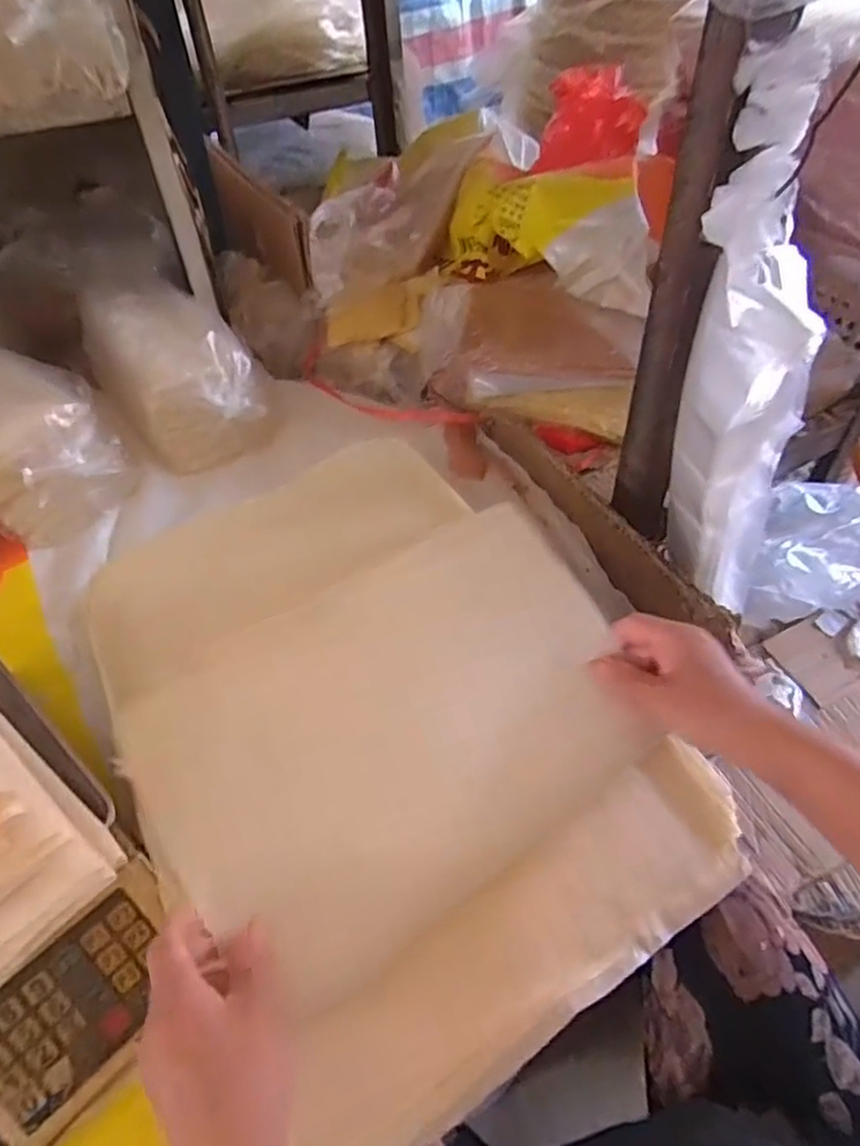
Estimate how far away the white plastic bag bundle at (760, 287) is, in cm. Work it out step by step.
Opposite edges: (797, 33), (719, 605)
Real size ≈ 40.0 cm
Size in the image = √((797 − 719)² + (605 − 33)²) = 577 px
Focal length ≈ 650 px
Distance = focal length × real size ÷ size in the image = 650 × 40.0 ÷ 577 = 45.1 cm
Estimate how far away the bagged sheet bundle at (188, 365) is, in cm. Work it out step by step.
Opposite edges: (108, 281), (241, 456)
Real size ≈ 26.5 cm
Size in the image = √((241 − 108)² + (456 − 281)²) = 220 px
Distance = focal length × real size ÷ size in the image = 650 × 26.5 ÷ 220 = 78.3 cm
